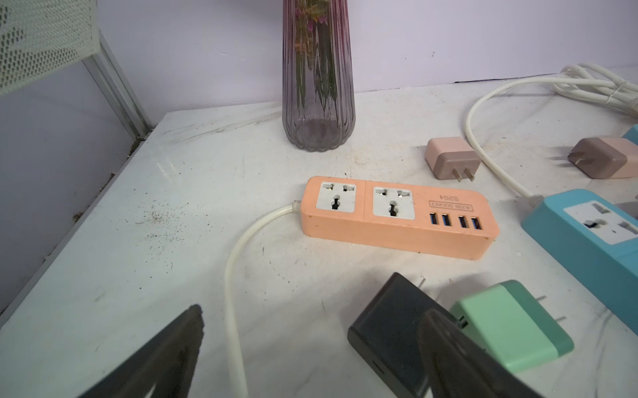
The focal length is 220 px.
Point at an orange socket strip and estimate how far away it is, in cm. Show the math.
Location: (442, 221)
Edge pixels: (301, 202), (498, 229)
Size in the image = √((498 - 301)² + (229 - 202)²) = 199 px
Physical size ≈ 15.8 cm
Distance from the camera = focal length · physical size / size in the image = 220 · 15.8 / 199 = 17.5 cm
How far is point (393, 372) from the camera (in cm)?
12.1
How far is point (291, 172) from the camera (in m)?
0.281
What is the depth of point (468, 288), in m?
0.175
